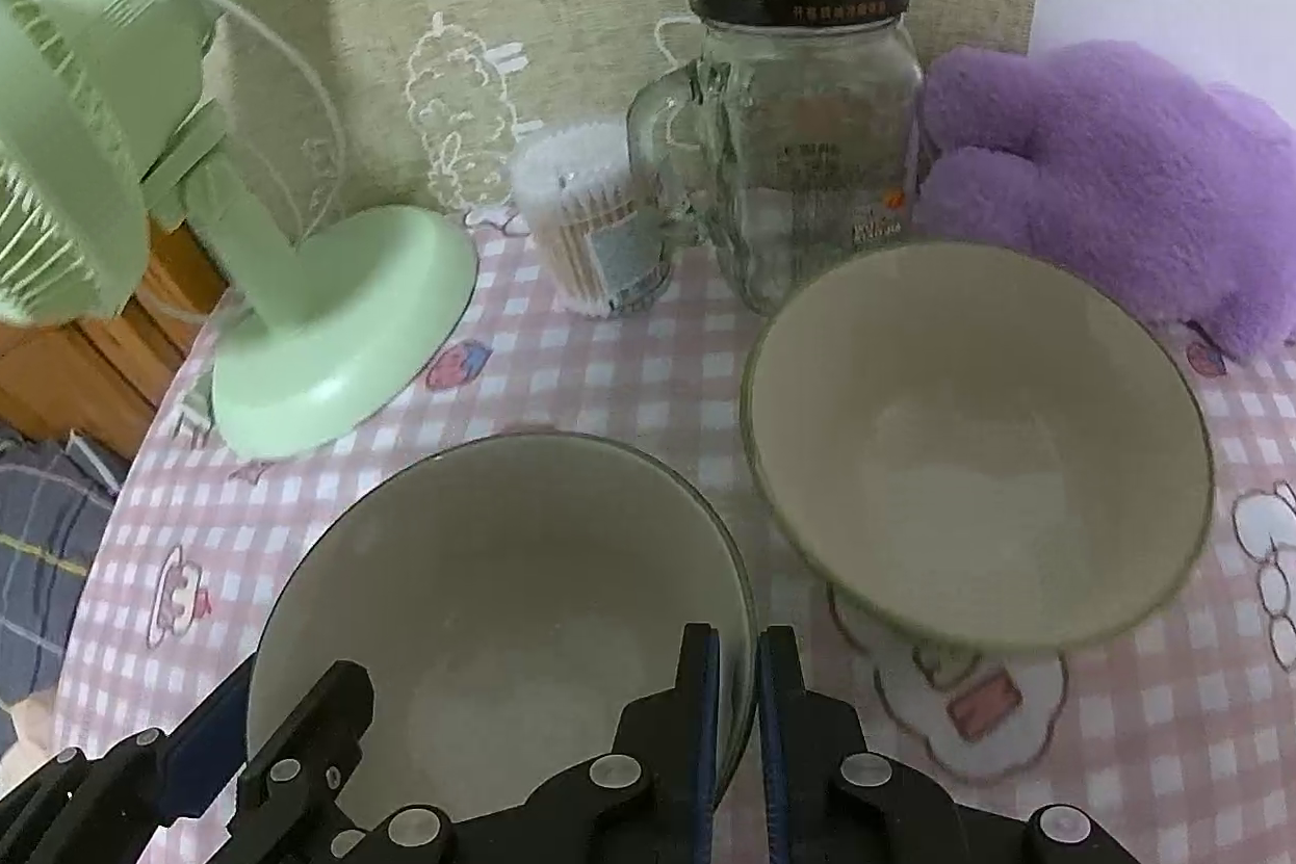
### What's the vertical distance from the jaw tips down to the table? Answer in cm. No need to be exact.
6

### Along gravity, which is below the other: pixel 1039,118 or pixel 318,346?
pixel 318,346

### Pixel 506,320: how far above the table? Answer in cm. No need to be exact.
0

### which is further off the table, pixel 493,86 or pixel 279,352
pixel 493,86

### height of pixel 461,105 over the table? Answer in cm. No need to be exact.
7

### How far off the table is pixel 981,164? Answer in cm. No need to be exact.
5

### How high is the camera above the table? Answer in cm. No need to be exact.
19

